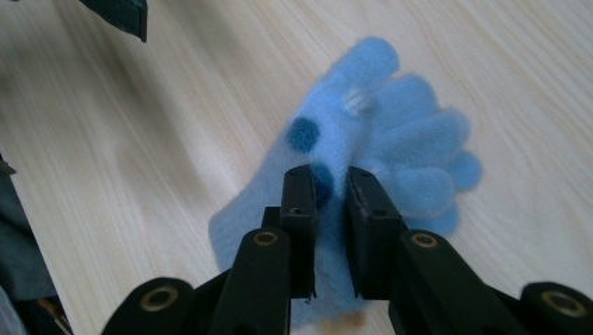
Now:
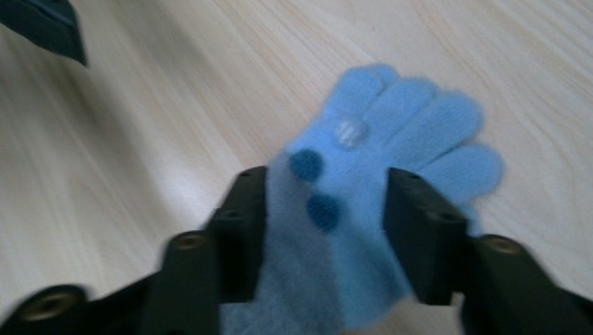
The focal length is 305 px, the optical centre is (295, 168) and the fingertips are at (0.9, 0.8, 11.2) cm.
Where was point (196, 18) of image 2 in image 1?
[232, 19]
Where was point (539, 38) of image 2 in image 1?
[522, 66]
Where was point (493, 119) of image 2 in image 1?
[477, 130]
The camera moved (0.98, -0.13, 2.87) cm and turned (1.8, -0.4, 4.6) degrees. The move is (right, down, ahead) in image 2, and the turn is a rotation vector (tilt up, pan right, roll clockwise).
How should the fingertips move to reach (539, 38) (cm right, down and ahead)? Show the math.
In image 1: (522, 66)
Lens distortion: small
Corrected for the turn = (522, 66) rotated by (-1.8, 0.4, -4.6) degrees = (514, 58)
Parallax in x = 514 - 539 = -25 px
Pixels from centre = 514 - 295 = 219 px
Depth = (focal length * move right - pixels from centre * move ahead) / parallax = (305 * 0.98 - 219 * 2.87) / (-25) = (298.9 - 628.53) / (-25) = -329.63 / (-25) = 13.2 cm
Right of the camera ≈ 10.7 cm
Down from the camera ≈ -5.7 cm
From the fingertips = (right, down, depth) - fingertips = (10.7, -5.7, 13.2) - (0.9, 0.8, 11.2) = (9.8, -6.5, 2.0) cm
Between the fingers? no
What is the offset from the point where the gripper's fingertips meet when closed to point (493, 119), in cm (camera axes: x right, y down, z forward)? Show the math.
In image 1: (477, 130)
Lens distortion: small
Corrected for the turn = (477, 130) rotated by (-1.8, 0.4, -4.6) degrees = (476, 125)
Parallax in x = 476 - 493 = -17 px
Pixels from centre = 476 - 295 = 181 px
Depth = (focal length * move right - pixels from centre * move ahead) / parallax = (305 * 0.98 - 181 * 2.87) / (-17) = (298.9 - 519.47) / (-17) = -220.57 / (-17) = 13.0 cm
Right of the camera = (x - centre x) * depth / focal length = (493 - 295) * 13.0 / 305 = 8.4 cm
Down from the camera = (y - centre y) * depth / focal length = (119 - 168) * 13.0 / 305 = -2.1 cm
From the fingertips = (right, down, depth) - fingertips = (8.4, -2.1, 13.0) - (0.9, 0.8, 11.2) = (7.5, -2.9, 1.8) cm
Between the fingers? no
